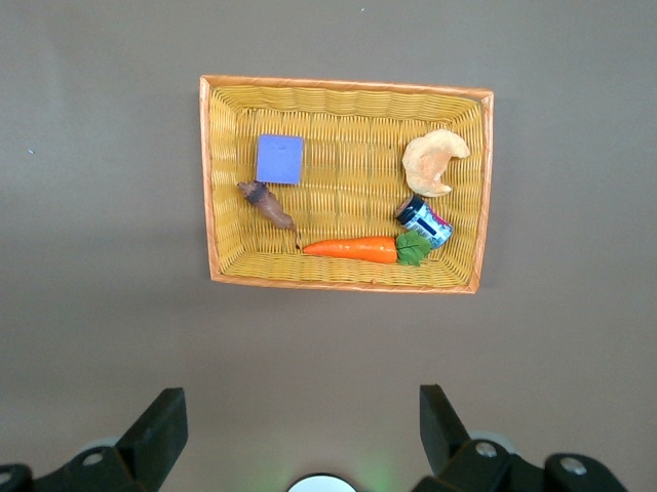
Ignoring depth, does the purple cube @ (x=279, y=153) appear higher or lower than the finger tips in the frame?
Higher.
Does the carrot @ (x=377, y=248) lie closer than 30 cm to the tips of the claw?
No.
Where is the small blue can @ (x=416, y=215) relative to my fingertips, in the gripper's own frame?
13.8 cm to the right, 5.8 cm up and 41.7 cm forward.
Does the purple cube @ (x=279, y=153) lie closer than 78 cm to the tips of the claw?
Yes.
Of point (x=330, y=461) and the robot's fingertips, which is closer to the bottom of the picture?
Point (x=330, y=461).
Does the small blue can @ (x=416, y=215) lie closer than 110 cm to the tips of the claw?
Yes.
